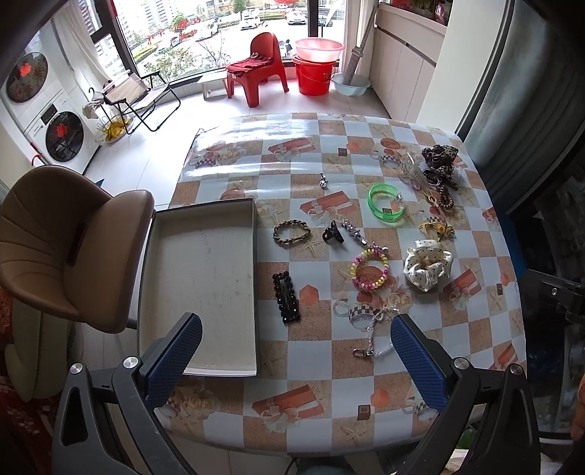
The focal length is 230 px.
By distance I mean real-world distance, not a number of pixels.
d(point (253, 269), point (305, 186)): 203 millimetres.
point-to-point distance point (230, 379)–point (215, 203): 305 millimetres.
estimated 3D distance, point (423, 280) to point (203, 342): 377 millimetres.
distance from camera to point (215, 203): 392 millimetres.
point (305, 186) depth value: 439 millimetres.
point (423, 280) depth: 334 millimetres.
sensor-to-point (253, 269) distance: 340 millimetres.
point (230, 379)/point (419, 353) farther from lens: Point (230, 379).
